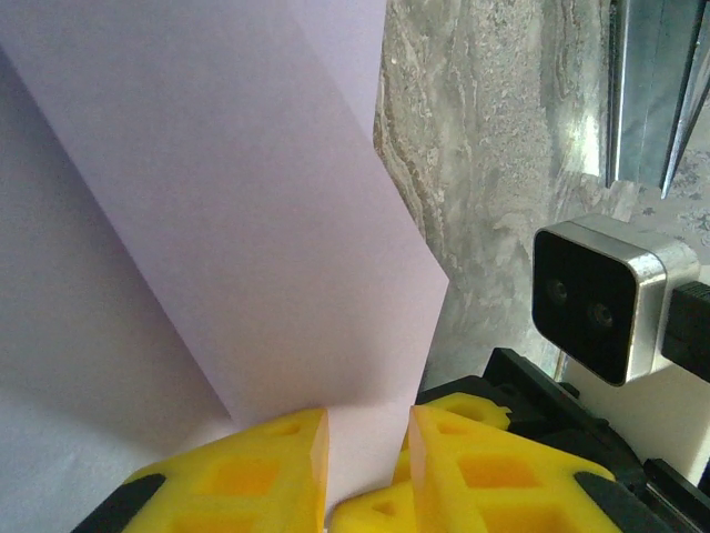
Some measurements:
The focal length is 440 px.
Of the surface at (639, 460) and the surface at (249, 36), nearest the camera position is the surface at (249, 36).
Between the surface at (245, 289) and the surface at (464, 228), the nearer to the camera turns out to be the surface at (245, 289).
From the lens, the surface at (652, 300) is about 11.4 centimetres away.
